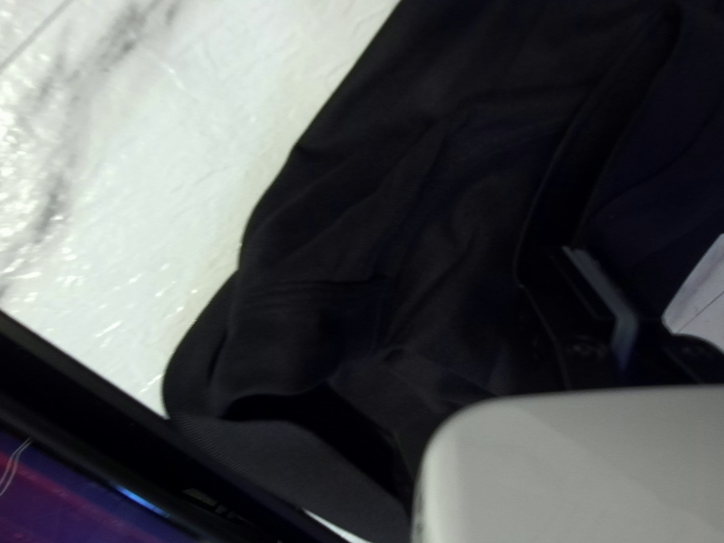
| d(the surface at (684, 278), the surface at (633, 406)) | 9.6 inches |
| sensor-to-surface at (684, 278) distance | 11.0 inches |
| dist the surface at (251, 94) to the surface at (534, 83) | 4.2 inches |
| farther object (the surface at (633, 406) | the surface at (534, 83)) | The surface at (534, 83) |
| range to the surface at (535, 127) | 8.0 inches |
